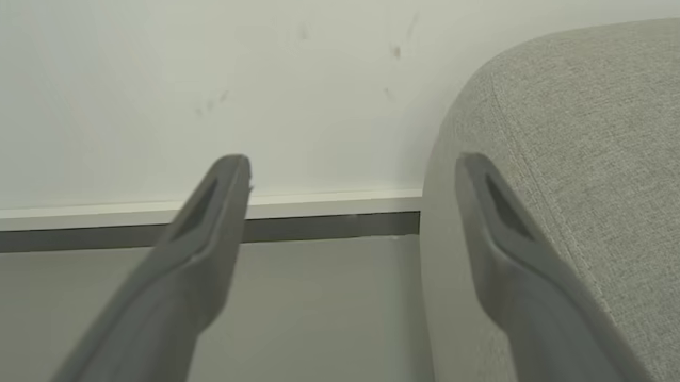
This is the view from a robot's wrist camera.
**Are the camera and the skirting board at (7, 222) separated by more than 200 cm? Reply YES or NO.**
NO

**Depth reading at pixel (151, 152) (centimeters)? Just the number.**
57.1

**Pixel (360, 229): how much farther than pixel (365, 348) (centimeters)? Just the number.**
9.2

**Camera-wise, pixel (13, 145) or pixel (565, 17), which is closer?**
pixel (565, 17)

